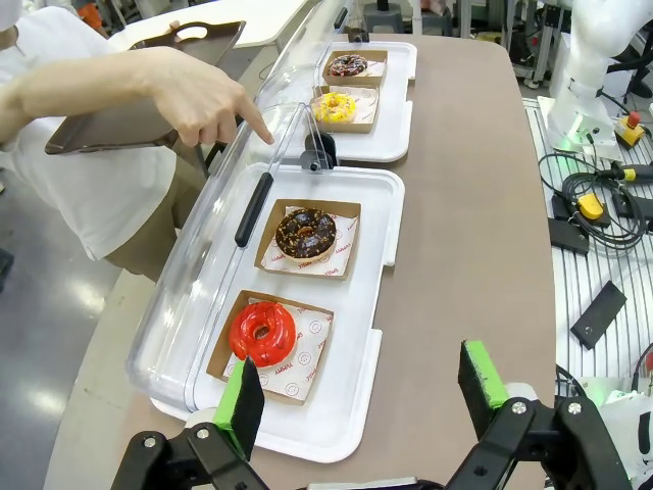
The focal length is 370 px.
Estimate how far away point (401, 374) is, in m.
0.455
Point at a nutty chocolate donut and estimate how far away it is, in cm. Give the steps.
Location: (304, 235)
Edge pixels: (275, 235), (335, 235)
Apparent span = 335 - 275 = 60 px
Physical span: about 9.0 cm
Distance = focal length * physical span / apparent span = 370 * 9.0 / 60 = 55.5 cm
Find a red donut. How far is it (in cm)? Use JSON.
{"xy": [261, 334], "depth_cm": 48.1}
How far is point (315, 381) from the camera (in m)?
0.461
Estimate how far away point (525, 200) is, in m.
0.570
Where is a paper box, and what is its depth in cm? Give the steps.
Location: (322, 267)
Edge pixels: (263, 233), (358, 242)
Apparent span = sqrt((358 - 263)^2 + (242 - 233)^2) = 95 px
Physical span: about 14.7 cm
Distance = focal length * physical span / apparent span = 370 * 14.7 / 95 = 57.3 cm
